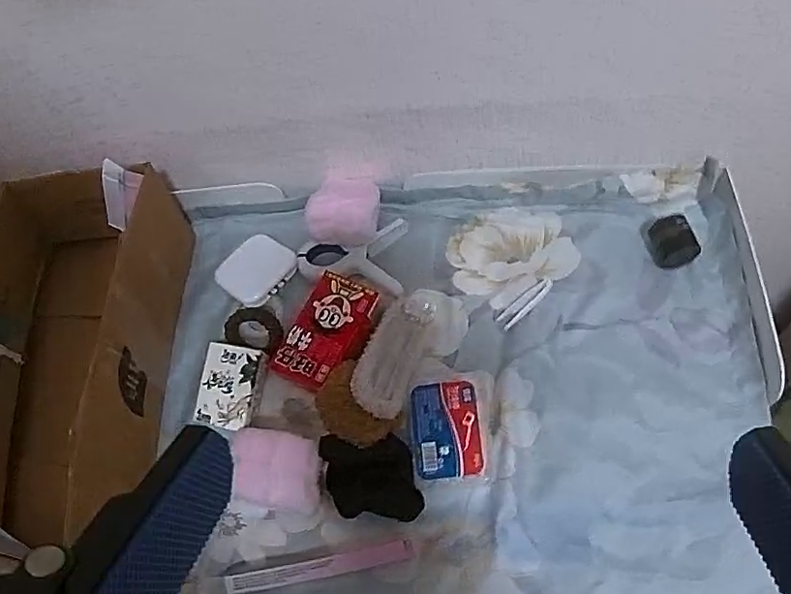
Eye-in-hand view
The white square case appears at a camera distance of 45 cm.
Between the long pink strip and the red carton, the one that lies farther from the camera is the red carton.
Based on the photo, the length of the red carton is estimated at 9 cm.
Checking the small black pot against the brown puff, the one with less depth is the brown puff.
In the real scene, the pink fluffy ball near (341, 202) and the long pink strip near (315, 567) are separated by 26 cm, point to point.
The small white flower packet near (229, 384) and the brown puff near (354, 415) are 11 cm apart.
